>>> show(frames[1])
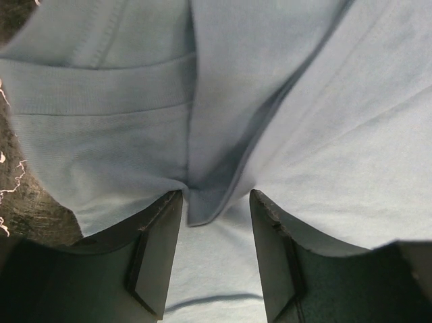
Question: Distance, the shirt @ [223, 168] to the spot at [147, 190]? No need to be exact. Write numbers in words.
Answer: five centimetres

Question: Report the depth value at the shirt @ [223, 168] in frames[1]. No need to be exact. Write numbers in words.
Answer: sixteen centimetres

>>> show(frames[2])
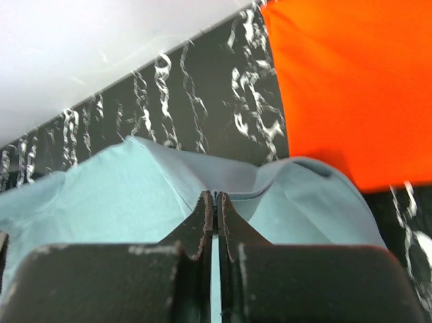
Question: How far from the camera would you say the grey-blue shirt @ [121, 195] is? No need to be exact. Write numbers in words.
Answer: thirty-six centimetres

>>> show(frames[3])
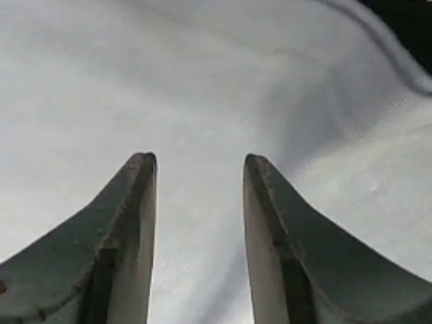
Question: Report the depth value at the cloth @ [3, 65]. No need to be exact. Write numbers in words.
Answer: nineteen centimetres

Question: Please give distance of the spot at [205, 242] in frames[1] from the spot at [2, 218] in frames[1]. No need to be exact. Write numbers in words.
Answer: eleven centimetres

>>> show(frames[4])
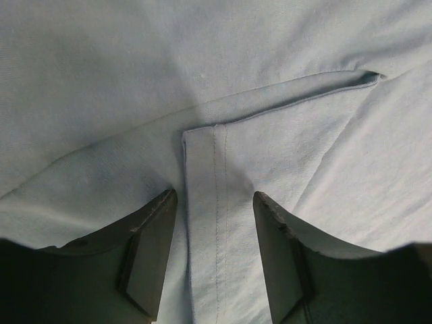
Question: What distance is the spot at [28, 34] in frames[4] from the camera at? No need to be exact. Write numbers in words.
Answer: eleven centimetres

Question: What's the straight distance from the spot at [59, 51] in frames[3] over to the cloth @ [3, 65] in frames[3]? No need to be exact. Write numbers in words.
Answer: two centimetres

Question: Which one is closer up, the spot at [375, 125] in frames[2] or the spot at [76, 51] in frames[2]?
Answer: the spot at [375, 125] in frames[2]

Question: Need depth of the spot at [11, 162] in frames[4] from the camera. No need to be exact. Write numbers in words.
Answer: twelve centimetres

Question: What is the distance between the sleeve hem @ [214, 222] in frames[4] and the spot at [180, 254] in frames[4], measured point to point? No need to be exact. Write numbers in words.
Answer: three centimetres

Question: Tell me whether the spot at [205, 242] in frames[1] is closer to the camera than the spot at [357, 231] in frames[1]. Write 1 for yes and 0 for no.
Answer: 1

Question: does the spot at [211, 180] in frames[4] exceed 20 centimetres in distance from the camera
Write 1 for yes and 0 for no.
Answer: 0

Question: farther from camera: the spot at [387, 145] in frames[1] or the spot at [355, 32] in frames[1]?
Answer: the spot at [387, 145] in frames[1]

